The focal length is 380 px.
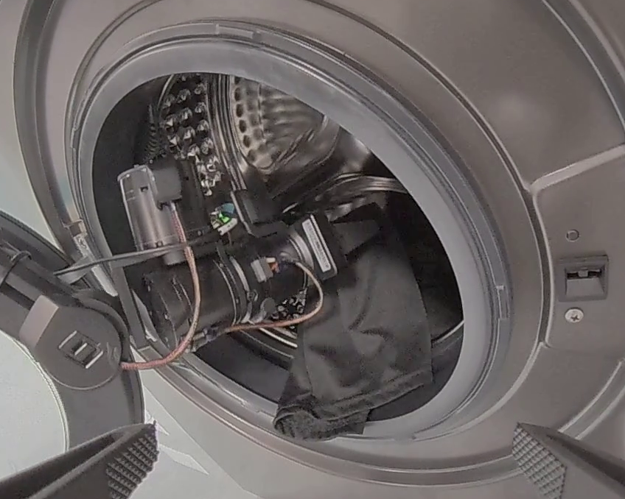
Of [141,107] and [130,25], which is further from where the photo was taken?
[141,107]

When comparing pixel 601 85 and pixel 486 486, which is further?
pixel 486 486

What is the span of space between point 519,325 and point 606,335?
0.04m

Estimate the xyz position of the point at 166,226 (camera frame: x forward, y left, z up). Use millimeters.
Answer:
(220, 87, 14)

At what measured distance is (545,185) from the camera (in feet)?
0.42

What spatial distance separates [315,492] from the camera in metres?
0.43

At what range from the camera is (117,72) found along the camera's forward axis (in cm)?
18.5

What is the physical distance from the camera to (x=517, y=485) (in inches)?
9.34

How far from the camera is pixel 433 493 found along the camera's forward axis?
29.7 cm

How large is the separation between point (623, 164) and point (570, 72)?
0.04 m

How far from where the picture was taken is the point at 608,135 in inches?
4.10

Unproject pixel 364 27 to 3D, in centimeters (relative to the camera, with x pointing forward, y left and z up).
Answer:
(12.6, -1.9, 8.1)

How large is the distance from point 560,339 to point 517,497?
0.18 m

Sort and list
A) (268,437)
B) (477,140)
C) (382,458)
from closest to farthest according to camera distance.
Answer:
(477,140), (382,458), (268,437)

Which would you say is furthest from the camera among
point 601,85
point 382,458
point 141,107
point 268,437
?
point 268,437

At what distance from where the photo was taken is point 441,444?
0.25 metres

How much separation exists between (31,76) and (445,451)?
407 millimetres

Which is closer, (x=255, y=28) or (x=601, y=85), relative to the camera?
(x=601, y=85)

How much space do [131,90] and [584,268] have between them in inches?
9.38

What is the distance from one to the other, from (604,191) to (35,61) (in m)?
0.33

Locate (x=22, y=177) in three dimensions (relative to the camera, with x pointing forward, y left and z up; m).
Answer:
(0.315, 0.281, 0.068)

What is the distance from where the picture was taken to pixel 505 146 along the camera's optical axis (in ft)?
0.42

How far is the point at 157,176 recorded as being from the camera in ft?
0.70
